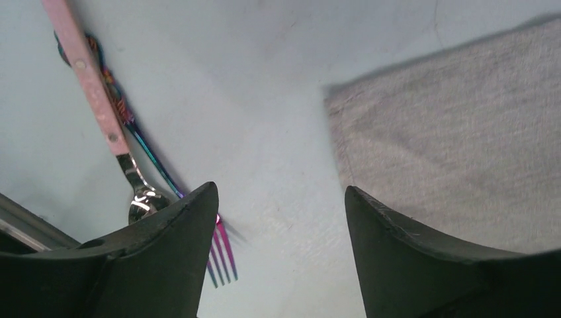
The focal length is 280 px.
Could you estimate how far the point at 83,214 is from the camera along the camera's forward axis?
22.2cm

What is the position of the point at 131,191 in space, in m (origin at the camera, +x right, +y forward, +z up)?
(-0.112, 0.212, -0.023)

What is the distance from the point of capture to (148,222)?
9.5 cm

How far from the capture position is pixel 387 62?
18.1 cm

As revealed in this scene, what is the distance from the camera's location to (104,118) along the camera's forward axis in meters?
0.178

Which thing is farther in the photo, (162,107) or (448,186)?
(448,186)

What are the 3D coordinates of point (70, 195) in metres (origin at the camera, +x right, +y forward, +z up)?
(-0.161, 0.214, -0.026)

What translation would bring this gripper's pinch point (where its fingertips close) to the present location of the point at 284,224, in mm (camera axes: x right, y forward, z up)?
(3, 81, -34)

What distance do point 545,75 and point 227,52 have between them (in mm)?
209

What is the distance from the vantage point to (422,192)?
221mm

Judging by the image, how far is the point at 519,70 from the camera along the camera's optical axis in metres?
0.185

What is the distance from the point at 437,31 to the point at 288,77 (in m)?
0.096

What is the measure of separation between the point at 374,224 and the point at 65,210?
0.766 feet

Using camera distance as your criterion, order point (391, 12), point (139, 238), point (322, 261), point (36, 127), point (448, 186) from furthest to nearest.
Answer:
point (322, 261) → point (448, 186) → point (36, 127) → point (391, 12) → point (139, 238)

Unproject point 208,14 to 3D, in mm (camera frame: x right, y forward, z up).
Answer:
(-44, 167, 86)

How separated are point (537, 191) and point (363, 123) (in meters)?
0.157

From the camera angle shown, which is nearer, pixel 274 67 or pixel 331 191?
pixel 274 67

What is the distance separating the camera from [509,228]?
238mm

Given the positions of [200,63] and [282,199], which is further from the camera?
[282,199]

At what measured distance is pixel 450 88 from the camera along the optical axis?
0.188 metres

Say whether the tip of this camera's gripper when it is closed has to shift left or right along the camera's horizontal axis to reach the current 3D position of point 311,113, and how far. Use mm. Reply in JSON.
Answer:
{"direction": "right", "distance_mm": 22}

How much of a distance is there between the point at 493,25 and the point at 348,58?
90mm

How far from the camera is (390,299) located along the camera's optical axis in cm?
9.0

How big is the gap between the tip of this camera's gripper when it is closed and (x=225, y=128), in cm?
7.2

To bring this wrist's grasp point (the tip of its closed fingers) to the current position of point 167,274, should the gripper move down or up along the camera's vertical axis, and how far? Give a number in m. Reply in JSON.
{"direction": "down", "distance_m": 0.019}

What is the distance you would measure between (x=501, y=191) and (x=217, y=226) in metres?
0.227

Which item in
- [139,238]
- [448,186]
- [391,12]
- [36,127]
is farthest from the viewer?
[448,186]
